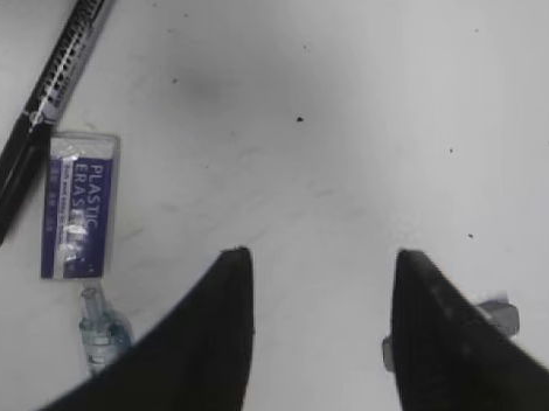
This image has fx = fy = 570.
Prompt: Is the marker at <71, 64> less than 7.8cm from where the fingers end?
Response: No

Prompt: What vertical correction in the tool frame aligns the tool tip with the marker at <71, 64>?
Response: 2.9cm up

